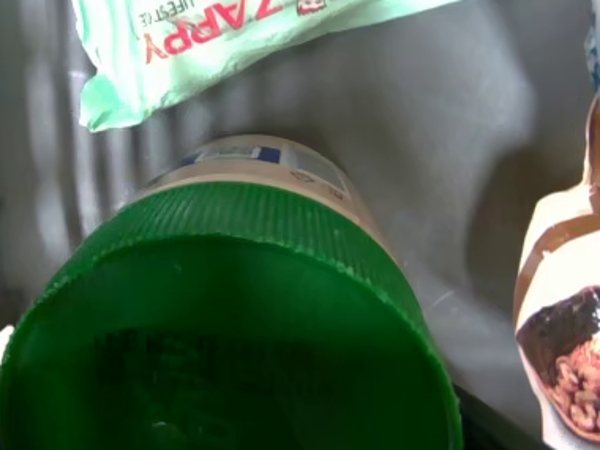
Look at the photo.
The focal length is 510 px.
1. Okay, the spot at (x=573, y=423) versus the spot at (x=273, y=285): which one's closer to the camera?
the spot at (x=273, y=285)
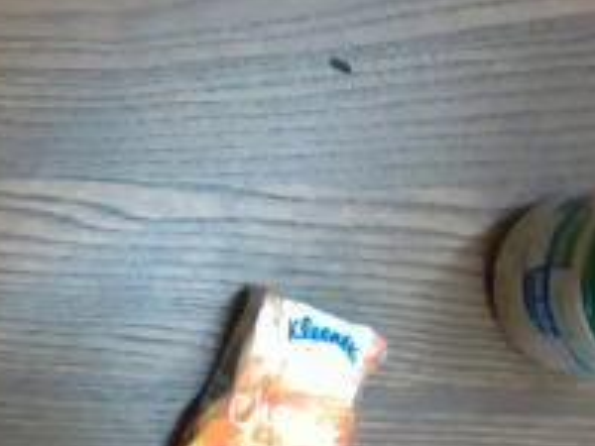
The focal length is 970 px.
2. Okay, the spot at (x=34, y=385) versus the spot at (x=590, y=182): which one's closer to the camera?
the spot at (x=34, y=385)
